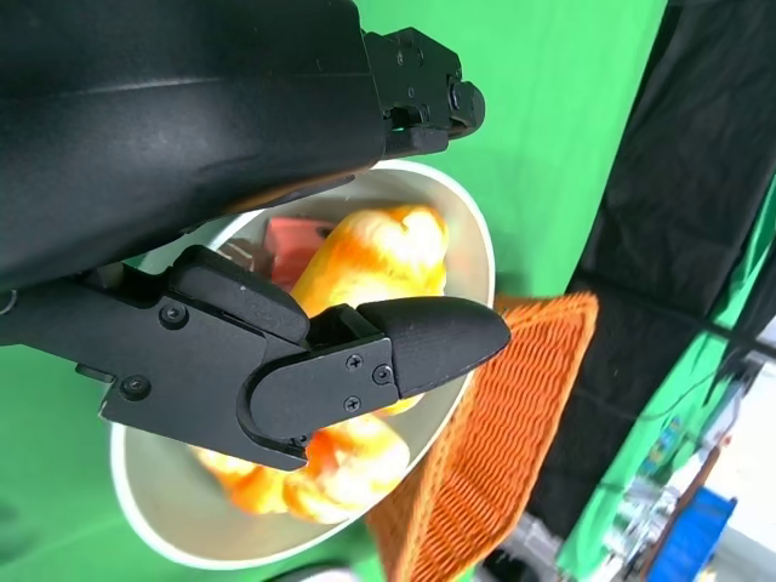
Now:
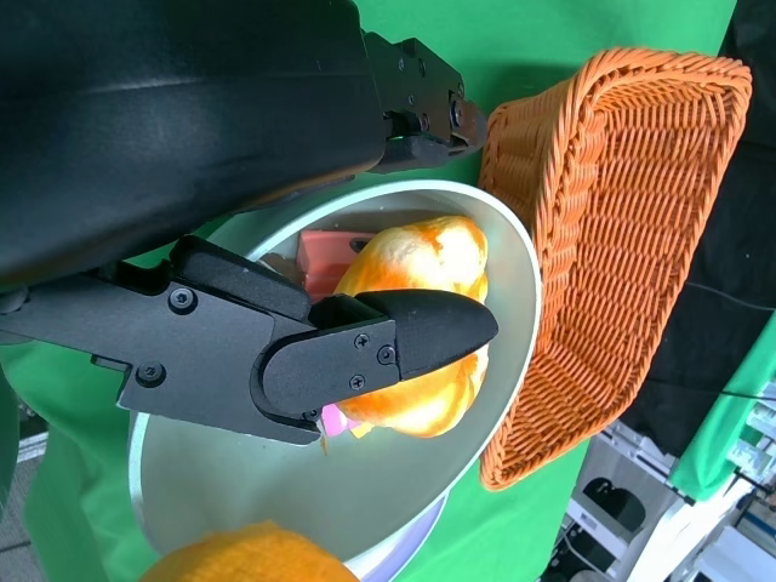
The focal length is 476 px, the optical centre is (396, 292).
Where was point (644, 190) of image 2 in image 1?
[525, 363]
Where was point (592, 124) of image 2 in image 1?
hidden
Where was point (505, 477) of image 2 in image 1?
out of view
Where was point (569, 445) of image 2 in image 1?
[460, 572]
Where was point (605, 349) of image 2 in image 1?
[494, 482]
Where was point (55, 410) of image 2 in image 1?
out of view
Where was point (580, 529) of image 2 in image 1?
out of view
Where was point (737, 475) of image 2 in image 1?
[612, 555]
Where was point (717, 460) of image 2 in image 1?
[594, 545]
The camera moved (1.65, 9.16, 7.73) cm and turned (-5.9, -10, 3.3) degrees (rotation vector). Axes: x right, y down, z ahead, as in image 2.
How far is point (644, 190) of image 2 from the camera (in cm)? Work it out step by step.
Match in image 1: (525, 363)
Lens distortion: small
With the camera's turn undone = (525, 363) rotated by (5.9, 10, -3.3) degrees = (621, 306)
Shift in y = 306 - 190 = 116 px
Pixels from centre = 306 - 292 = 14 px
Depth = (focal length * move down - pixels from centre * move ahead) / shift = (476 * 9.16 - 14 * 7.73) / 116 = (4360.16 - 108.22) / 116 = 4251.94 / 116 = 36.7 cm
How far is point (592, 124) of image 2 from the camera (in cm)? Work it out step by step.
Match in image 1: hidden, so can't triangulate
Estimated depth ~ 34.7 cm
